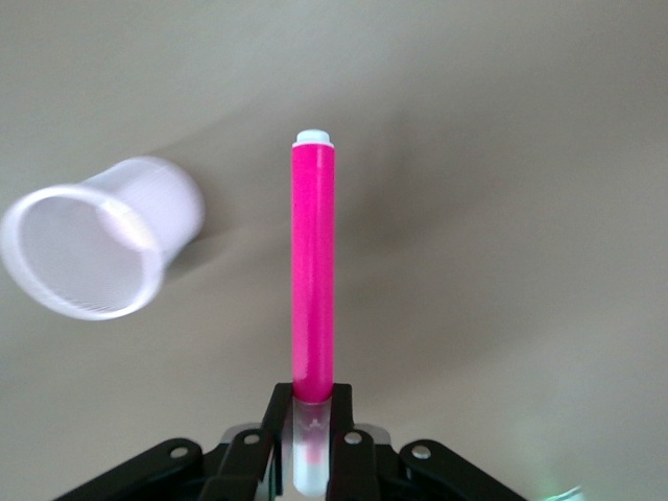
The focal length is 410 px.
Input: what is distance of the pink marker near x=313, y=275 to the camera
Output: About 13.8 cm
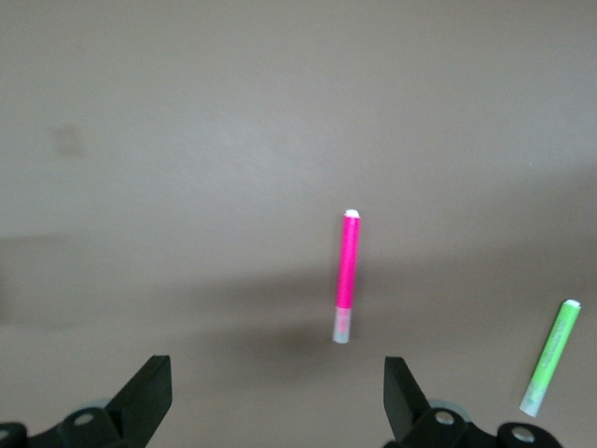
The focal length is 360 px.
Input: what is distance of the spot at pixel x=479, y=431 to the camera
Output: About 10.7 cm
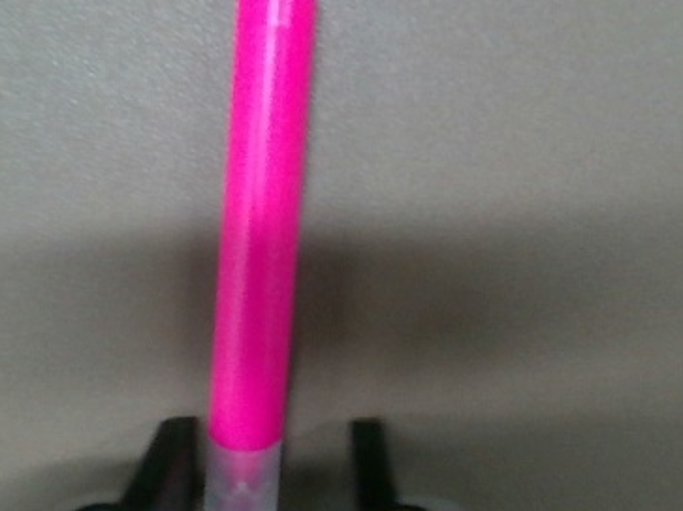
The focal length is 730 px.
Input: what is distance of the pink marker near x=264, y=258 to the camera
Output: About 13.7 cm
